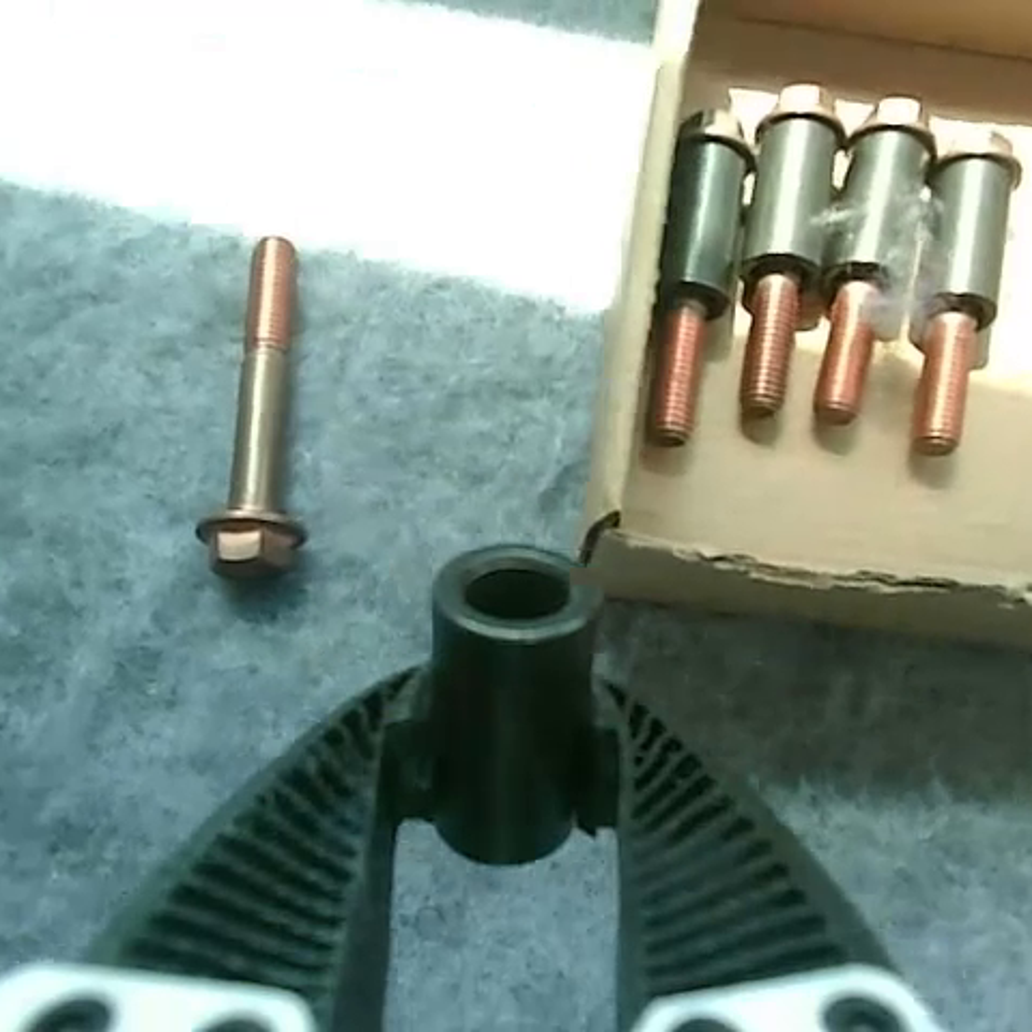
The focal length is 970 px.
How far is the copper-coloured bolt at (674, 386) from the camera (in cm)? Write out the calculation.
True size ≈ 3.1 cm
Endpoints: (668, 445), (685, 302)
Size in pixels = √((685 − 668)² + (445 − 302)²) = 144 px
Depth = focal length × true size / size in pixels = 970 × 3.1 / 144 = 20.9 cm
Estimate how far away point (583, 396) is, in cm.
20.8
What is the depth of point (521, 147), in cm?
22.6
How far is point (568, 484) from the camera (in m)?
0.202
